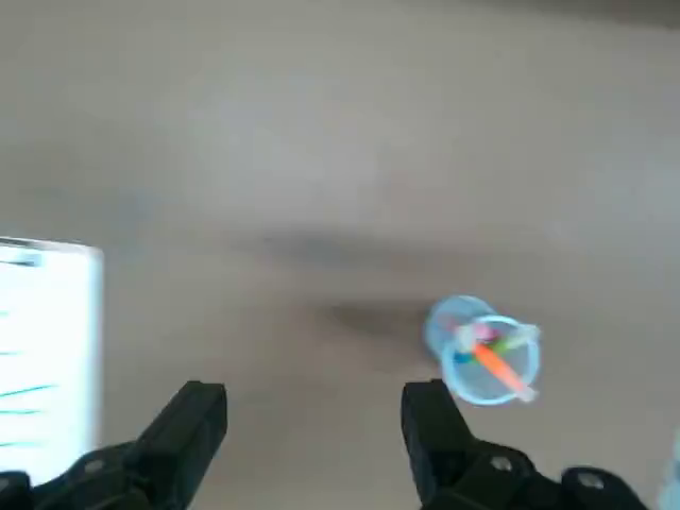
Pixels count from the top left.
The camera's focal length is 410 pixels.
- depth from camera for the spot at <353, 252>
(in centimetres) Format: JSON
- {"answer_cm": 46.2}
- Between the spot at <199, 226> and the spot at <465, 187>, what's the distance? (in centimetres) Format: JSON
- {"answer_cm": 29.7}
- Where along the depth axis is the spot at <199, 226>, counting from the camera? (in centimetres) Format: JSON
- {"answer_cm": 45.1}
- How much distance separates the camera from the spot at <339, 209>? (in centimetres) Format: JSON
- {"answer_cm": 45.3}
- What's the depth of the spot at <463, 58> in this frame? (in centimetres) Format: JSON
- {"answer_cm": 43.2}
